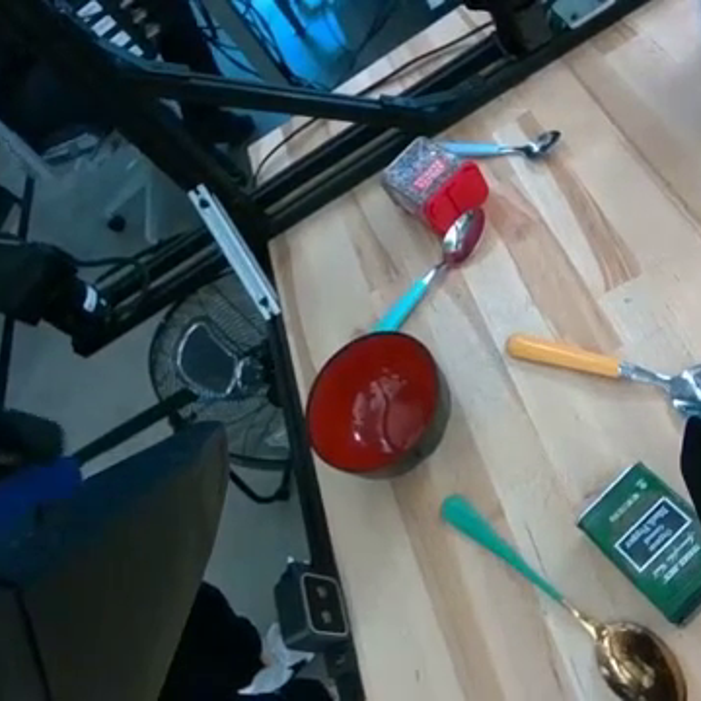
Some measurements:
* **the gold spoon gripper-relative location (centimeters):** right: 11.8, down: 24.0 and forward: 17.6
